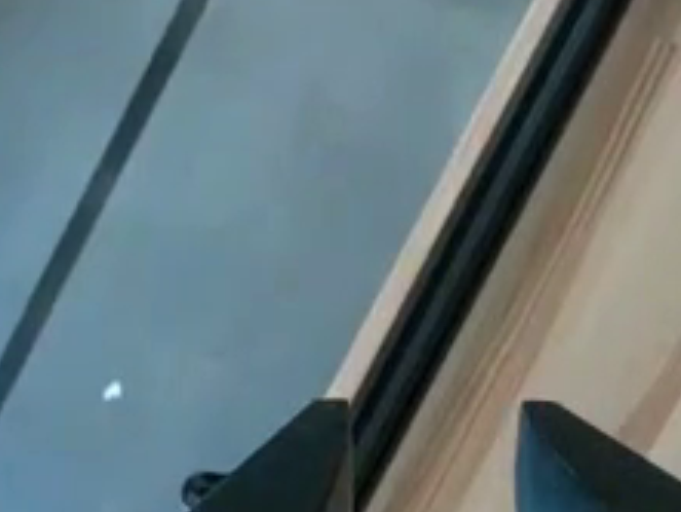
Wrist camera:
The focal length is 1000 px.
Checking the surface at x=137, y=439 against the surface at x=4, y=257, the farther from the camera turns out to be the surface at x=4, y=257.
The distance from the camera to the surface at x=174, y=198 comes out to 6 ft.
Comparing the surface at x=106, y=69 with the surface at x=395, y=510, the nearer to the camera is the surface at x=395, y=510.
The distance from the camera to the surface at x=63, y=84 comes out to 7 ft.
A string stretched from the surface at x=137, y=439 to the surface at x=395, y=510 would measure 5 ft.
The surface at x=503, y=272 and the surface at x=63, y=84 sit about 6 ft from each other.
